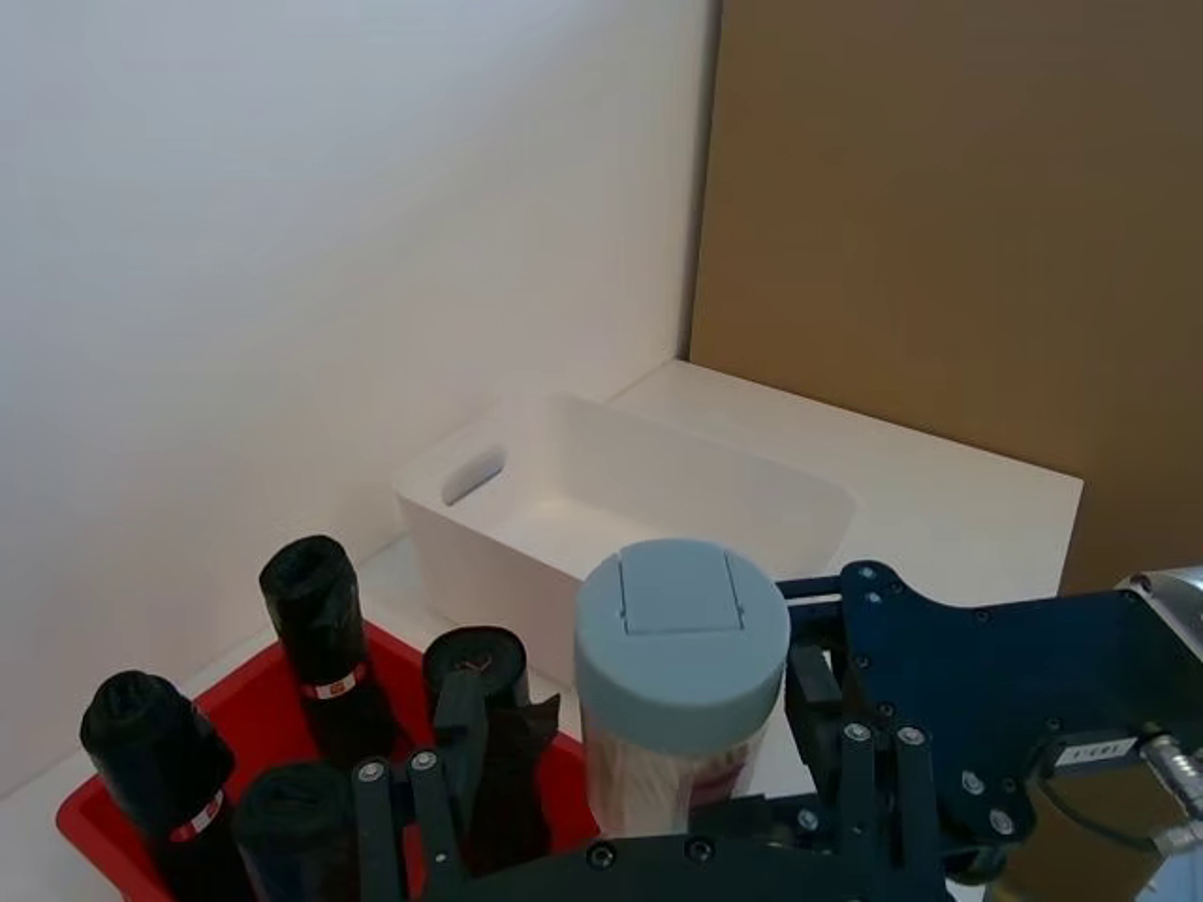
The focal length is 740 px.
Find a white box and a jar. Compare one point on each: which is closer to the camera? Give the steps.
White box: pixel (557, 480), depth ≈ 68.5 cm
Jar: pixel (683, 624), depth ≈ 16.3 cm
Depths: 16.3 < 68.5
Closer: jar
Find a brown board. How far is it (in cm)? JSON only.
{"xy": [953, 211], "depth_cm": 73.1}
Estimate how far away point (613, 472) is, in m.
0.652
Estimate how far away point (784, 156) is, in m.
0.807
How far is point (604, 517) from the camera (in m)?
0.672
